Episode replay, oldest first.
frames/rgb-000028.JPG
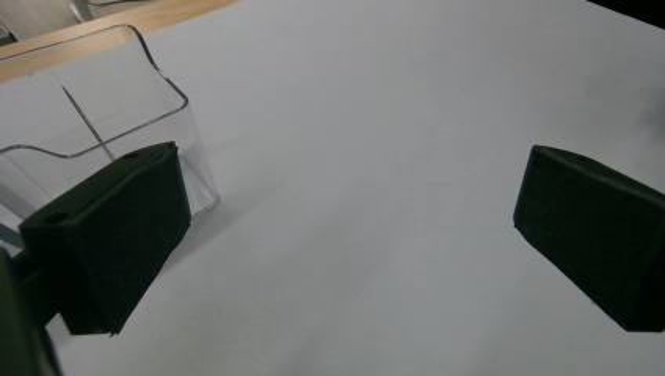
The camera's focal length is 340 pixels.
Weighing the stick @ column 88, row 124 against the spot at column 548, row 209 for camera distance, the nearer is the spot at column 548, row 209.
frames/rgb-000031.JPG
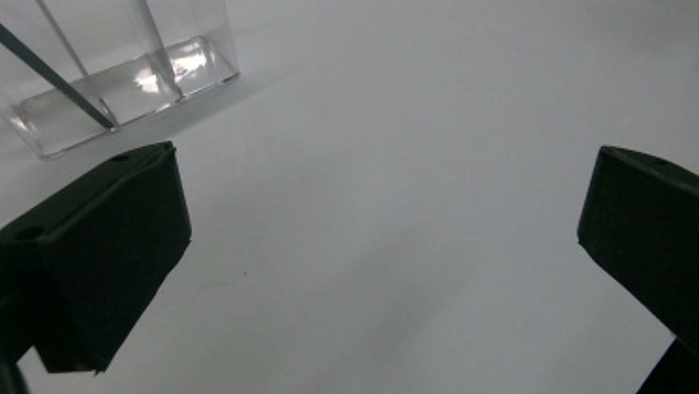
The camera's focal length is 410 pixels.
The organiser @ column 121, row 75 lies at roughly 22.2 centimeters from the camera.
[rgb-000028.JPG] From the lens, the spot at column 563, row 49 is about 38.1 centimeters away.
